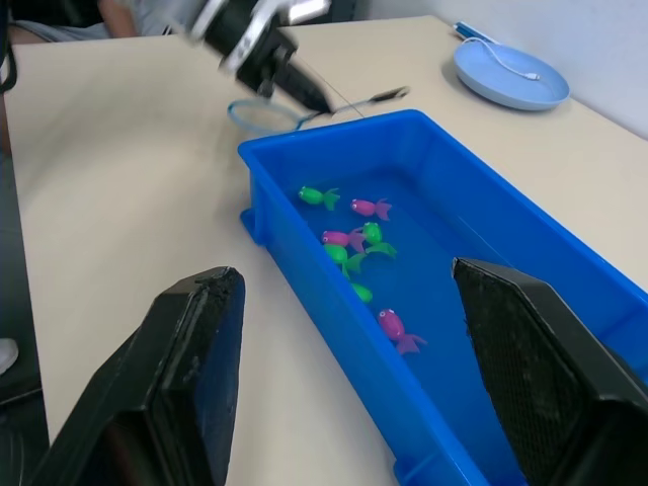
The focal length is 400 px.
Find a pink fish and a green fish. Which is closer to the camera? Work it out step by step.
Pink fish: pixel (390, 321), depth ≈ 29.4 cm
Green fish: pixel (309, 194), depth ≈ 35.9 cm
Compare the depths: 29.4 < 35.9
Answer: pink fish
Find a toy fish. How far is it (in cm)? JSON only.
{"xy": [338, 238], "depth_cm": 33.4}
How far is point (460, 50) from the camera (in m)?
0.674
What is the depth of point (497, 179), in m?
0.329
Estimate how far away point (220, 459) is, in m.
0.067
